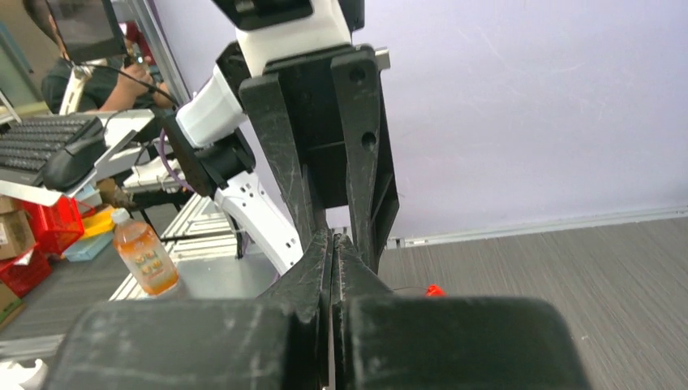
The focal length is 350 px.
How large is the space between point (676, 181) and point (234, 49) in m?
0.896

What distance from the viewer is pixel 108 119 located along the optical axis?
0.573 m

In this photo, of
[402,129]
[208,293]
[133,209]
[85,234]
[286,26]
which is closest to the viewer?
[286,26]

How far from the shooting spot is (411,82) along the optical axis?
65.5 cm

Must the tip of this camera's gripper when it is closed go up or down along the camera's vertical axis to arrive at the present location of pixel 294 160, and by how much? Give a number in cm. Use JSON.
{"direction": "up", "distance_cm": 3.8}

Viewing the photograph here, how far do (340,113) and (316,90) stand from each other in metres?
0.021

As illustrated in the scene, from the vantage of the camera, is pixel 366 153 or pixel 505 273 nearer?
pixel 366 153

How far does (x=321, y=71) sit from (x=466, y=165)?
623mm

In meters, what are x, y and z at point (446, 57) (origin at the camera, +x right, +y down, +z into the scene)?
(0.191, -0.254, 0.626)

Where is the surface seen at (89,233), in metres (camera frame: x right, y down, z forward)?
(-1.902, 0.260, 2.642)

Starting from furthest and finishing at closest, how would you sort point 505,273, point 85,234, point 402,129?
point 85,234, point 402,129, point 505,273

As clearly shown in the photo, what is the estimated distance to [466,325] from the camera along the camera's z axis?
0.110 ft

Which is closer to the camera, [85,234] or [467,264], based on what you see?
[467,264]

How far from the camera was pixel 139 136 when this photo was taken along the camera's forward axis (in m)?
0.581

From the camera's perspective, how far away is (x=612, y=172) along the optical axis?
2.362 ft

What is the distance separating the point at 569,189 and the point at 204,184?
28.80 inches

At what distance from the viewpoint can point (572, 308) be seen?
1.818 ft

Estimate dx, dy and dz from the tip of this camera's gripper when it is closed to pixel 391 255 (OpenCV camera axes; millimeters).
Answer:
(113, 101, 596)

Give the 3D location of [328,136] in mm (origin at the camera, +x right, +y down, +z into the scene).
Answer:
(-7, -36, 204)

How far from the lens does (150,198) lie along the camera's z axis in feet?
4.480

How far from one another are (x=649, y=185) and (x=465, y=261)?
433mm

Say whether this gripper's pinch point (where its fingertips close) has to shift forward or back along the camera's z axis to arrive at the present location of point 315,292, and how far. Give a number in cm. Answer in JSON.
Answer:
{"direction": "back", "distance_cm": 6.4}

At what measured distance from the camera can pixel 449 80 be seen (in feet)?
2.125

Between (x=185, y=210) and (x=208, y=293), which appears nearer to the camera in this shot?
(x=208, y=293)

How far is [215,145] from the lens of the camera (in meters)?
0.500

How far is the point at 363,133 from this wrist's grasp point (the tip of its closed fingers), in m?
0.061

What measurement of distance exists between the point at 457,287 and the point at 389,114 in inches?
13.78
